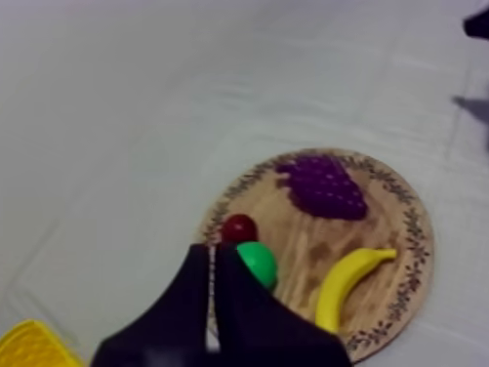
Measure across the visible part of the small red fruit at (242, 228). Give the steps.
Real span ≈ 4.9 cm
Endpoints: (221, 230), (256, 227)
Span in the image = √((256 − 221)² + (230 − 227)²) = 35 px
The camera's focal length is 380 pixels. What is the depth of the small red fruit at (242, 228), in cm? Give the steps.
Depth = focal length × real span / span in the image = 380 × 4.9 / 35 = 53.2 cm
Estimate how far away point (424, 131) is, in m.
0.521
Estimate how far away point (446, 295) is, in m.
0.373
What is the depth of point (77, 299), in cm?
58.6
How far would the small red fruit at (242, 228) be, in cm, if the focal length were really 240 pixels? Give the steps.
Depth = focal length × real span / span in the image = 240 × 4.9 / 35 = 33.6 cm
